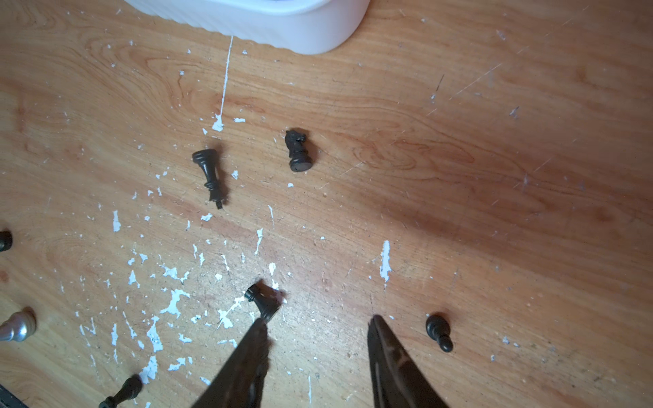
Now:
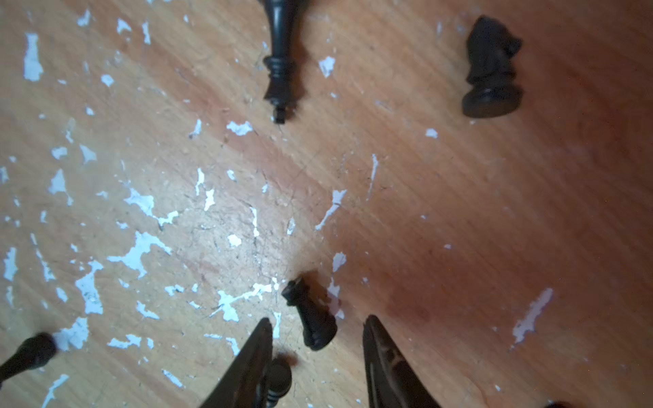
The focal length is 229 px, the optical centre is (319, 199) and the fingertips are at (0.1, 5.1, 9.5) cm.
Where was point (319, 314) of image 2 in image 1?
[270, 304]
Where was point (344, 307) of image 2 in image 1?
[284, 295]
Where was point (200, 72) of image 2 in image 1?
[184, 199]
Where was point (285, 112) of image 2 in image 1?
[222, 202]
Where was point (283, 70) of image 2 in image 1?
[214, 186]
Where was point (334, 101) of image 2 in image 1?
[243, 188]
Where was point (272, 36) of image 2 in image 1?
[205, 174]
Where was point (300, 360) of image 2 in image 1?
[273, 340]
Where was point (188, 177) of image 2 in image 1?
[190, 250]
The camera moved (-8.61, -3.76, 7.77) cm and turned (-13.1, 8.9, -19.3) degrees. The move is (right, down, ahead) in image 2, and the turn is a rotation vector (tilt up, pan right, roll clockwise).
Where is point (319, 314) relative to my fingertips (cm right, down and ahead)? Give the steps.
Same point in image 1: (270, 304)
Lens distortion: small
Corrected for the turn = (270, 304) rotated by (13.1, -8.9, 19.3) degrees = (213, 223)
Parallax in x = 213 - 319 = -106 px
Pixels from centre = 213 - 319 = -106 px
Depth = (focal length × move right - pixels from centre × move ahead) / parallax = (229 × (-8.61) - (-106) × 7.77) / (-106) = (-1971.69 - (-823.62)) / (-106) = -1148.07 / (-106) = 10.8 cm
Right of the camera ≈ 0.0 cm
Down from the camera ≈ 5.1 cm
From the fingertips = (right, down, depth) - fingertips = (0.0, 5.1, 10.8) - (0.1, 5.1, 9.5) = (-0.1, 0.0, 1.3) cm
Between the fingers? maybe
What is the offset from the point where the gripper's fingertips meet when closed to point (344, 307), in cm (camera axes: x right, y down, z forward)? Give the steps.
Same point in image 1: (284, 295)
Lens distortion: small
Corrected for the turn = (284, 295) rotated by (13.1, -8.9, 19.3) degrees = (229, 219)
Parallax in x = 229 - 344 = -115 px
Pixels from centre = 229 - 319 = -90 px
Depth = (focal length × move right - pixels from centre × move ahead) / parallax = (229 × (-8.61) - (-90) × 7.77) / (-115) = (-1971.69 - (-699.3)) / (-115) = -1272.39 / (-115) = 11.1 cm
Right of the camera ≈ 1.2 cm
Down from the camera ≈ 4.9 cm
From the fingertips = (right, down, depth) - fingertips = (1.2, 4.9, 11.1) - (0.1, 5.1, 9.5) = (1.1, -0.2, 1.6) cm
Between the fingers? maybe
